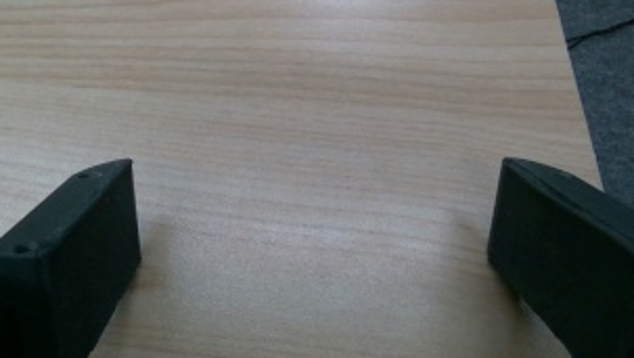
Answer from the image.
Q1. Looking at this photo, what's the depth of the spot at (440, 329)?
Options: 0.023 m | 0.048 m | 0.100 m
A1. 0.100 m

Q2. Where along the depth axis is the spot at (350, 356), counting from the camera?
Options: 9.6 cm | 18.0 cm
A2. 9.6 cm

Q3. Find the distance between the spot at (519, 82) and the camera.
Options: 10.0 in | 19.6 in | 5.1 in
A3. 5.1 in

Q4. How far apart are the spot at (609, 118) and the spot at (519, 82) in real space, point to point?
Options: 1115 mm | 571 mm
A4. 1115 mm

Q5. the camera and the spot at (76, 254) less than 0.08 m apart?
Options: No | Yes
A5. Yes

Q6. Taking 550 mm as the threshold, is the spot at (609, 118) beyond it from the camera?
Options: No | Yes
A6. Yes

